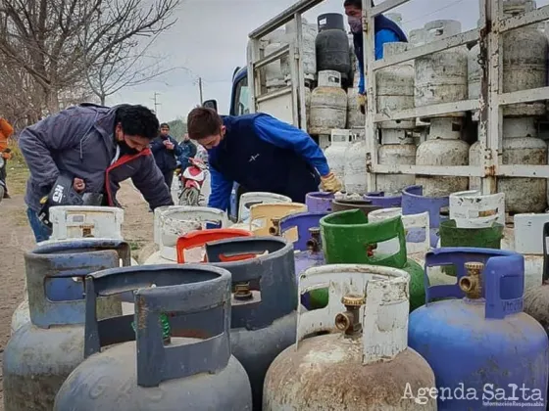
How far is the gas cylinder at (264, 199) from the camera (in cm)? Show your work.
Opposite edges: (237, 222), (288, 197)
Real size: about 32.1 cm
Size in the image = sqrt((288 - 237)^2 + (222 - 197)^2) = 57 px
Focal length: about 620 px
Distance = focal length * real size / size in the image = 620 * 32.1 / 57 = 349.2 cm
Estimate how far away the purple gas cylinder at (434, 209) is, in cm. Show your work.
Opposite edges: (408, 186), (436, 246)
Real size: about 30.8 cm
Size in the image = sqrt((436 - 408)^2 + (246 - 186)^2) = 66 px
Distance = focal length * real size / size in the image = 620 * 30.8 / 66 = 289.3 cm
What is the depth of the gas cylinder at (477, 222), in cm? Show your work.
Opposite edges: (440, 225), (505, 224)
Real size: about 25.4 cm
Size in the image = sqrt((505 - 440)^2 + (225 - 224)^2) = 65 px
Distance = focal length * real size / size in the image = 620 * 25.4 / 65 = 242.3 cm
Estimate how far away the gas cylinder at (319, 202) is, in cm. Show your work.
Opposite edges: (305, 198), (333, 198)
Real size: about 14.3 cm
Size in the image = 333 - 305 = 28 px
Distance = focal length * real size / size in the image = 620 * 14.3 / 28 = 316.6 cm
